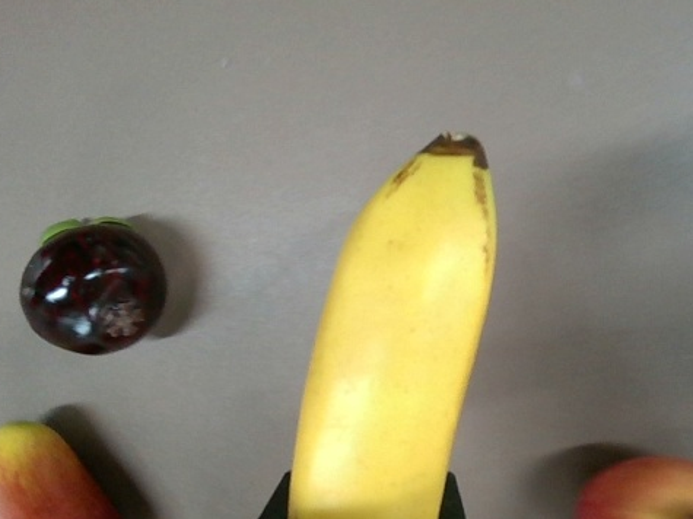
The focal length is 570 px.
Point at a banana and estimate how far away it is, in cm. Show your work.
Position in the image: (400, 328)
Edge pixels: (306, 377), (460, 409)
Size in the image = √((460 − 306)² + (409 − 377)²) = 157 px
Actual size ≈ 3.7 cm
Distance from the camera = focal length × actual size ÷ size in the image = 570 × 3.7 ÷ 157 = 13.4 cm
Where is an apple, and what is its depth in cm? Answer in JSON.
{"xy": [37, 518], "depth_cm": 26.6}
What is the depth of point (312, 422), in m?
0.132
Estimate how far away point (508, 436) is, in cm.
27.3
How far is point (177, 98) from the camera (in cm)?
27.4
